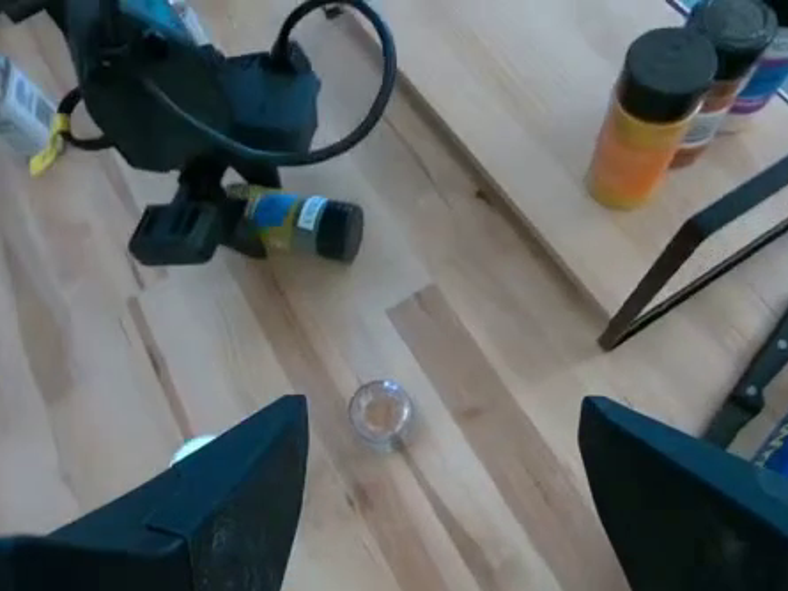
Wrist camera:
How far should the hand move laterally to line up with the orange jar located at 672,55? Give it in meters. Leave out the unit. Use signs: + is right. +0.13
What distance along the pointing axis separates the jaws from the orange jar located at 672,55? Give it in meters. Leave out the unit. 0.22
How far do you have to raise or lower the gripper, in its own frame, to point straight at the orange jar located at 672,55? Give it in meters. Leave out the unit. Count up as positive. +0.08
